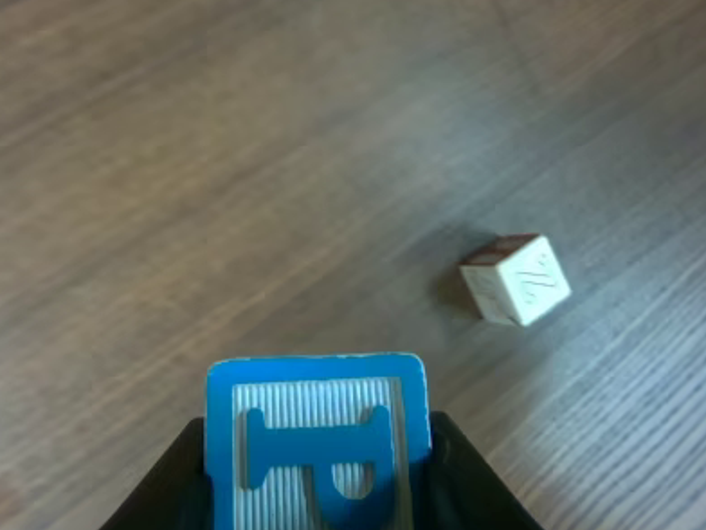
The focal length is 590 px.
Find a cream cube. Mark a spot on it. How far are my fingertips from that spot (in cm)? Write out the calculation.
Where the fingertips would meet: at (317, 448), depth ≈ 9.5 cm
Cream cube: at (512, 273), depth ≈ 24.7 cm
Ahead = object depth − fingertip depth = 24.7 − 9.5 = 15.2 cm
Right of the fingertips ≈ 8.1 cm
Down from the fingertips ≈ -2.0 cm
Straight-line distance = √(ahead² + right² + down²) = √(15.2² + 8.1² + (-2.0)²) = 17.3 cm
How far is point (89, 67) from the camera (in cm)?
22.5
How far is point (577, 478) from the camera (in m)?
0.29
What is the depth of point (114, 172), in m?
0.23
